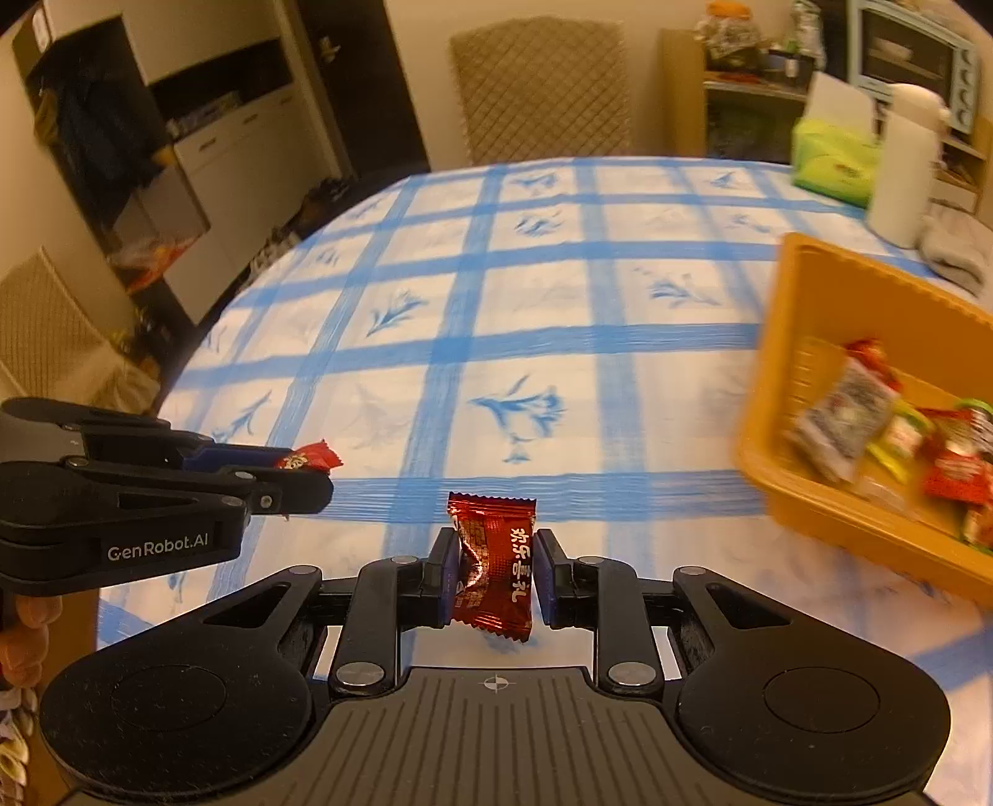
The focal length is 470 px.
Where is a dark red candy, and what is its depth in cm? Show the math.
Pixel: (493, 568)
Endpoints: (486, 631), (492, 496)
Size in the image = √((492 − 486)² + (631 − 496)²) = 135 px
Physical size ≈ 4.3 cm
Distance from the camera = focal length × physical size / size in the image = 470 × 4.3 / 135 = 15.0 cm
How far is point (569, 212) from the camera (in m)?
0.43
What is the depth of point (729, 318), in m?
0.30
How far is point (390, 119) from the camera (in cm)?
249.1
